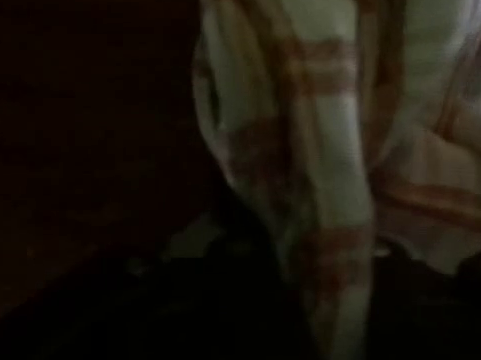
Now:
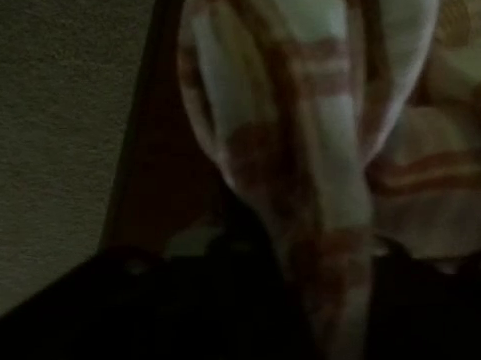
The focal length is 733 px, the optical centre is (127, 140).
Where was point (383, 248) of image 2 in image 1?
on the gripper
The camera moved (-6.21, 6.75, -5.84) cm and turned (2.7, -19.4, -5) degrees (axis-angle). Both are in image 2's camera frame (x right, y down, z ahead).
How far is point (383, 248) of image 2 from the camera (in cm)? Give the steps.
In image 1: it moves with the camera, so can't triangulate
Estimated depth ~ 12.8 cm
